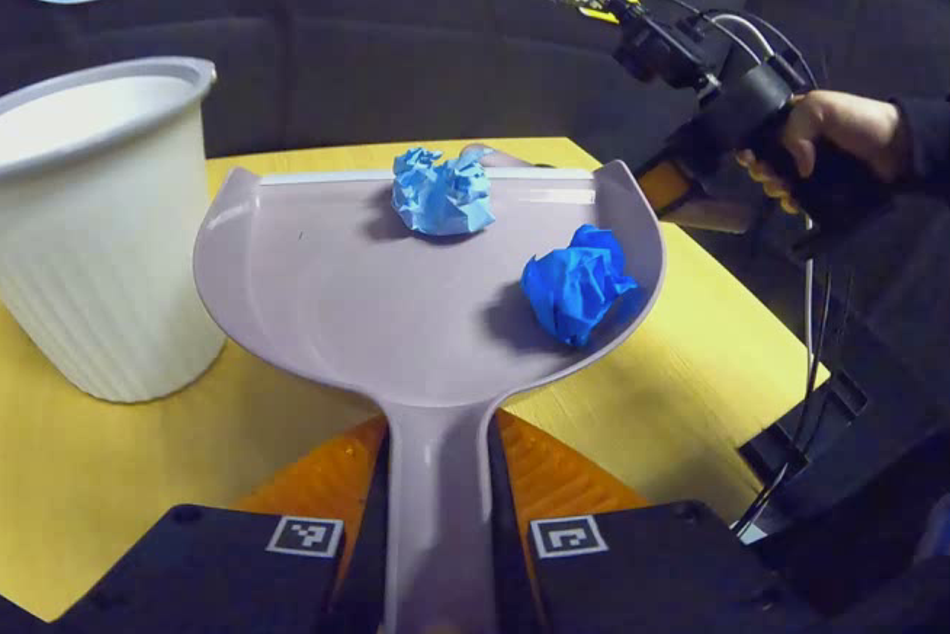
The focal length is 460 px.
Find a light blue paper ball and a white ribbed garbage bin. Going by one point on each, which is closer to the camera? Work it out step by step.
Light blue paper ball: at (440, 192), depth: about 18.6 cm
White ribbed garbage bin: at (89, 214), depth: about 15.4 cm
Depths: 15.4 < 18.6
Answer: white ribbed garbage bin
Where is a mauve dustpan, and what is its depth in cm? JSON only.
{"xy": [379, 285], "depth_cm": 17.8}
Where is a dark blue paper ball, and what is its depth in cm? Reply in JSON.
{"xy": [580, 282], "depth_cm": 15.4}
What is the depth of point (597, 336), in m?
0.15
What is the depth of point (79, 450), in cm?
19.6
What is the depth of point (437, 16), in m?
0.52
